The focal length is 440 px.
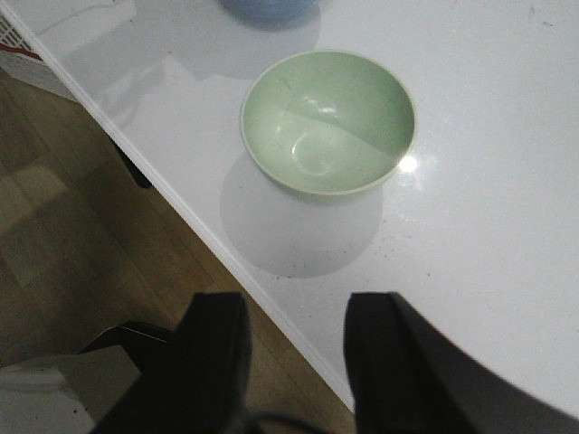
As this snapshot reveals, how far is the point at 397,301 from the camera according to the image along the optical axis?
0.10 m

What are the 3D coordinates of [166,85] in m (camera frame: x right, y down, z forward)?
(-0.115, -0.116, 0.428)

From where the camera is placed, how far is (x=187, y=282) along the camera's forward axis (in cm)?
114.3

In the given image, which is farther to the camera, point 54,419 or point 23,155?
point 23,155

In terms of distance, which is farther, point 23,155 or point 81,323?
point 23,155

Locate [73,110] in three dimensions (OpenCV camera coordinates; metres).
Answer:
(-0.647, -0.291, 1.366)

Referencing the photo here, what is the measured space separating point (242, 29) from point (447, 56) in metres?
0.20

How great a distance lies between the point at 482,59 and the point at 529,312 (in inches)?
9.58

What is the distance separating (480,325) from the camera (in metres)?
0.33

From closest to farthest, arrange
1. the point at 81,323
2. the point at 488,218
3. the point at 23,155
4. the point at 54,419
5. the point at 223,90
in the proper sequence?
the point at 488,218 < the point at 223,90 < the point at 54,419 < the point at 81,323 < the point at 23,155

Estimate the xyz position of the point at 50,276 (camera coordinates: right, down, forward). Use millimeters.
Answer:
(-611, 180, 1162)

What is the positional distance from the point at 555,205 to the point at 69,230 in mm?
1168

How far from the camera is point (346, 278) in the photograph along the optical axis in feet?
1.14

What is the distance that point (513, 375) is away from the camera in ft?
1.04

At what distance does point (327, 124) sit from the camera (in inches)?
15.40

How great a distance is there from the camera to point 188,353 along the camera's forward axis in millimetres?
87

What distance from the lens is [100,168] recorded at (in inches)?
50.47

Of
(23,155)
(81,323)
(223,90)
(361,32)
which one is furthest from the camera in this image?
(23,155)

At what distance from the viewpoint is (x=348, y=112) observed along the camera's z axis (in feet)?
1.26

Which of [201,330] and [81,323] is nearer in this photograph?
[201,330]

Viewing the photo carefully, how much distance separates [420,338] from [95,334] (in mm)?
1159

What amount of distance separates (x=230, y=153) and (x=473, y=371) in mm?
337

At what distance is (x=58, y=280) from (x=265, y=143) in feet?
3.29
